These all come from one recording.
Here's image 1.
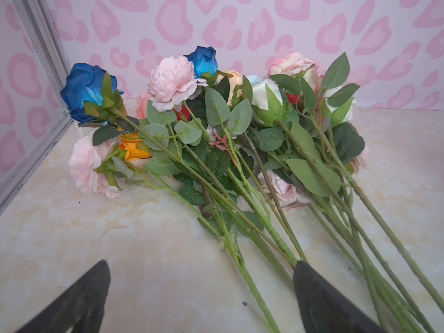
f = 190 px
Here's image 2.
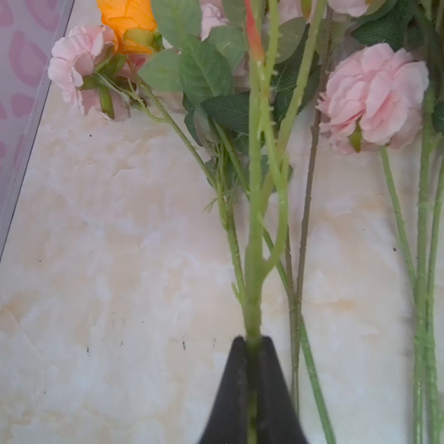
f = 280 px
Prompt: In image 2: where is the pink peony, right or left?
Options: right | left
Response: left

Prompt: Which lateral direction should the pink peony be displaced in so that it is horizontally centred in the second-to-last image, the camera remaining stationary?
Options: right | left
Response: left

